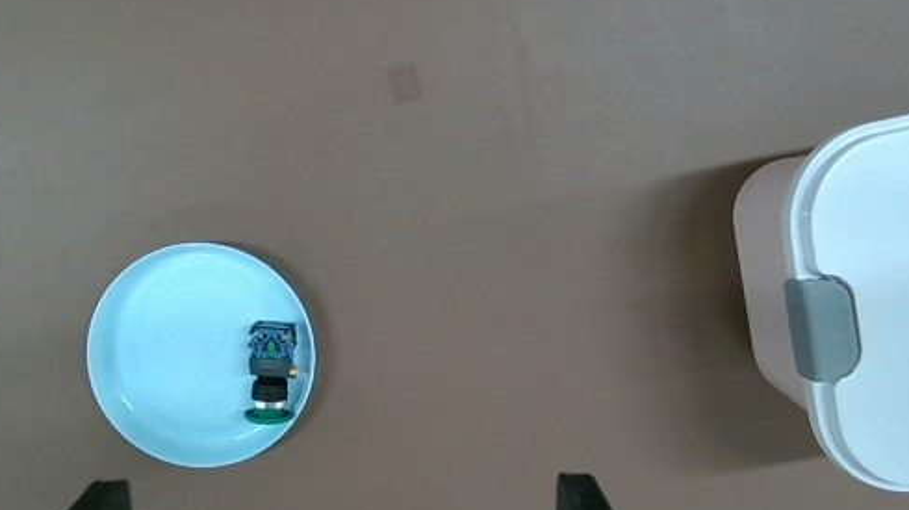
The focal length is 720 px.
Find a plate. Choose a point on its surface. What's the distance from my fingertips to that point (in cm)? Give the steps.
Where the fingertips would meet: pixel (348, 489), depth ≈ 16.4 cm
Plate: pixel (158, 357), depth ≈ 59.7 cm
Forward = object depth - fingertip depth = 59.7 - 16.4 = 43.3 cm
Right of the fingertips ≈ -18.5 cm
Down from the fingertips ≈ 5.4 cm
Distance = √(forward² + right² + down²) = √(43.3² + (-18.5)² + 5.4²) = 47.4 cm
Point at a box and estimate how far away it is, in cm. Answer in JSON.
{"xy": [889, 305], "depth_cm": 44.3}
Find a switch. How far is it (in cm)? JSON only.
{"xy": [273, 368], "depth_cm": 56.7}
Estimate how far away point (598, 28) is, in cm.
58.2
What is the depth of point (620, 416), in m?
0.601
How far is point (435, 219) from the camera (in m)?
0.591
